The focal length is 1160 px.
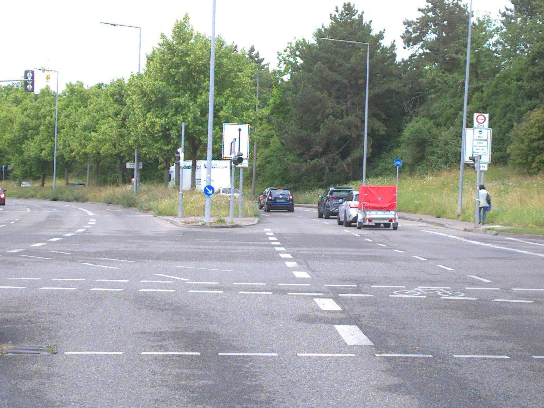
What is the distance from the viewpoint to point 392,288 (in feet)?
57.7

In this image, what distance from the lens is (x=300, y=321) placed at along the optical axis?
42.3 feet

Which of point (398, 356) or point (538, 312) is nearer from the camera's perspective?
point (398, 356)

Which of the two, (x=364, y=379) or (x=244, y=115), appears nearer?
(x=364, y=379)

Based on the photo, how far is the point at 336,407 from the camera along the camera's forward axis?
7.97 m

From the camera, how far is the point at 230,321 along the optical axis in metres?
12.8

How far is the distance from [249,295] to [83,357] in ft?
19.8

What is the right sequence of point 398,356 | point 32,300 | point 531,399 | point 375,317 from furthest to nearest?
point 32,300, point 375,317, point 398,356, point 531,399

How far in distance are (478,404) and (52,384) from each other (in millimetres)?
3174

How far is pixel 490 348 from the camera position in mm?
10980

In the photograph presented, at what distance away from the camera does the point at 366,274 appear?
20546 millimetres

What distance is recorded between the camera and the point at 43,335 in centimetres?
1126

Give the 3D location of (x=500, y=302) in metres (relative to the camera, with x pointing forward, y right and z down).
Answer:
(15.50, 3.04, 1.29)

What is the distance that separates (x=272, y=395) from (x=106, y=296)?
7394 millimetres

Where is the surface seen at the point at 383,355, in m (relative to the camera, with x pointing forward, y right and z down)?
(10.41, 1.00, 1.34)

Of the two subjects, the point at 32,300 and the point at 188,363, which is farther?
the point at 32,300

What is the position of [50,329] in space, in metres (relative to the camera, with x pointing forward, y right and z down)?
(11.81, -2.25, 1.27)

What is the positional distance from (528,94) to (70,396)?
74112mm

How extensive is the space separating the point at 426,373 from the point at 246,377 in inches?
57.9

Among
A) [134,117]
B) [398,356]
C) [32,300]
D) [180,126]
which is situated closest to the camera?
[398,356]

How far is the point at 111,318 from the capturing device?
1305cm

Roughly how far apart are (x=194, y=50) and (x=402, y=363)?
53.4 metres

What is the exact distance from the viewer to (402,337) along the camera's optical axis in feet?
38.3
